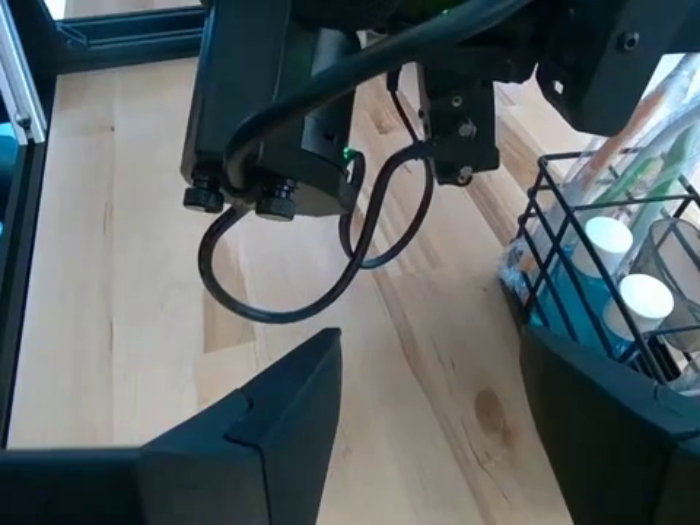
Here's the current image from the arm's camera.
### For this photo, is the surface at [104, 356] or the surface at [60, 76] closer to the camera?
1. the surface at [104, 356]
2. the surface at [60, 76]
1.

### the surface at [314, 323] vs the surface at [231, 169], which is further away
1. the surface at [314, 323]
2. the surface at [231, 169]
1.

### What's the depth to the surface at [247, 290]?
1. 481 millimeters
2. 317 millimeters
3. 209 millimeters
2.

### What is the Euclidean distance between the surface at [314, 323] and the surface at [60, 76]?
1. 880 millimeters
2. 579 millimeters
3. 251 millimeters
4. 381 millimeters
4.

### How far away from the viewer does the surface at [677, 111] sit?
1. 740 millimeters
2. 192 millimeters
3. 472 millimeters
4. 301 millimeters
2.

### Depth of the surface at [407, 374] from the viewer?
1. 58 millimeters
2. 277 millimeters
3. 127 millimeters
2.

